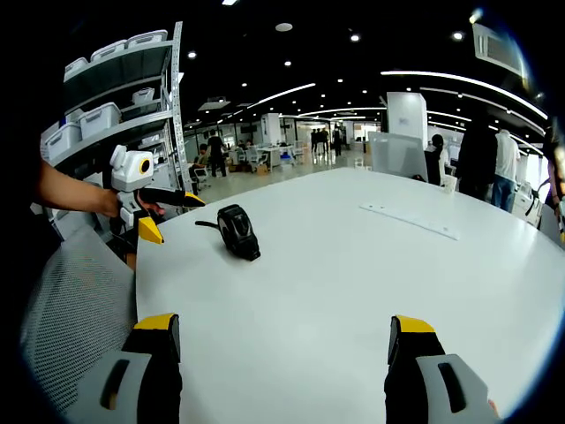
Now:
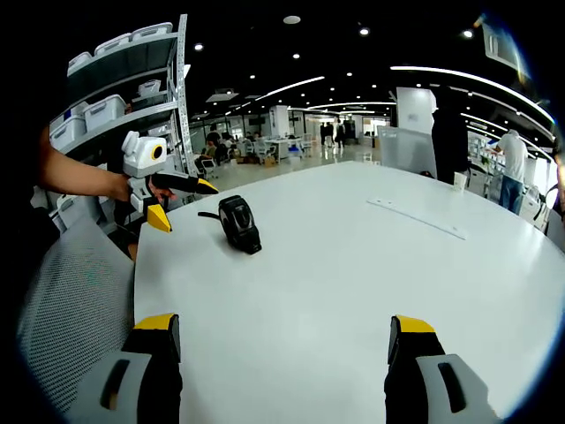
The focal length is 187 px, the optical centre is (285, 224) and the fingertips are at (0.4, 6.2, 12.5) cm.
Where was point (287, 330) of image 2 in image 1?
[288, 331]
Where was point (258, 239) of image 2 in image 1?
[257, 246]
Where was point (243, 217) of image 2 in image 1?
[242, 225]
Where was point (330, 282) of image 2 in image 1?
[328, 284]
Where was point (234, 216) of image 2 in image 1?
[233, 225]
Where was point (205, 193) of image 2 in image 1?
[192, 205]
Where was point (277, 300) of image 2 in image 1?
[277, 303]
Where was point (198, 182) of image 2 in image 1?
[185, 195]
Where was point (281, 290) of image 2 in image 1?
[280, 293]
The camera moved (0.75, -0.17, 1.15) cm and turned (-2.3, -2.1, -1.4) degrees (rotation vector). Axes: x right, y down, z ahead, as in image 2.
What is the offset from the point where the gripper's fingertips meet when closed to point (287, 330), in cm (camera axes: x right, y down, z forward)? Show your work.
Match in image 1: (288, 331)
Lens distortion: too large to triangulate
Estimated depth ≈ 17.9 cm
Right of the camera ≈ 0.2 cm
Down from the camera ≈ 11.5 cm
From the fingertips = (right, down, depth) − fingertips = (0.2, 11.5, 17.9) − (0.4, 6.2, 12.5) = (-0.2, 5.3, 5.4) cm
Between the fingers? no
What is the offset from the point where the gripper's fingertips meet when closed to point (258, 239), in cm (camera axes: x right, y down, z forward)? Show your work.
Match in image 1: (257, 246)
Lens distortion: small
With the camera's turn undone = (257, 246) rotated by (2.3, 2.1, 1.4) degrees = (264, 238)
Parallax in x = 264 − 258 = 6 px, too small to triangulate
Estimated depth ≈ 32.5 cm
Right of the camera = (x − centre x) × depth ÷ focal length = (258 − 285) × 32.5 ÷ 187 = -4.7 cm
Down from the camera = (y − centre y) × depth ÷ focal length = (239 − 224) × 32.5 ÷ 187 = 2.6 cm
From the fingertips = (right, down, depth) − fingertips = (-4.7, 2.6, 32.5) − (0.4, 6.2, 12.5) = (-5.1, -3.6, 20.0) cm
Between the fingers? no
